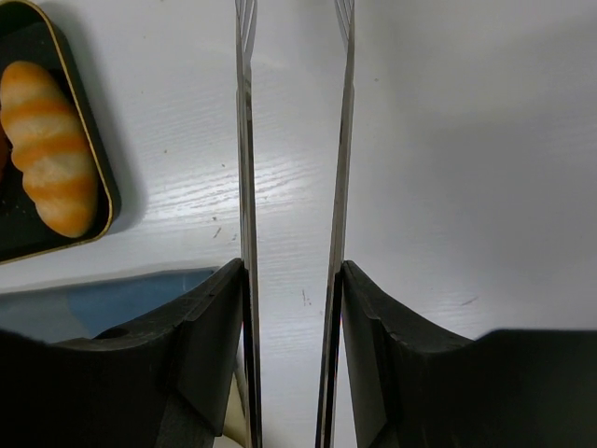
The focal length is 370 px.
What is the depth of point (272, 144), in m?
0.268
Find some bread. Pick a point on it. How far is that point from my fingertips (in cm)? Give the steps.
Where the fingertips would meet: at (292, 268), depth ≈ 14.9 cm
Bread: at (40, 121), depth ≈ 25.7 cm
Ahead = object depth - fingertip depth = 25.7 - 14.9 = 10.8 cm
Right of the fingertips ≈ -18.4 cm
Down from the fingertips ≈ -9.0 cm
Distance = √(ahead² + right² + down²) = √(10.8² + (-18.4)² + (-9.0)²) = 23.2 cm
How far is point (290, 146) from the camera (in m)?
0.266
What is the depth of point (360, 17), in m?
0.240
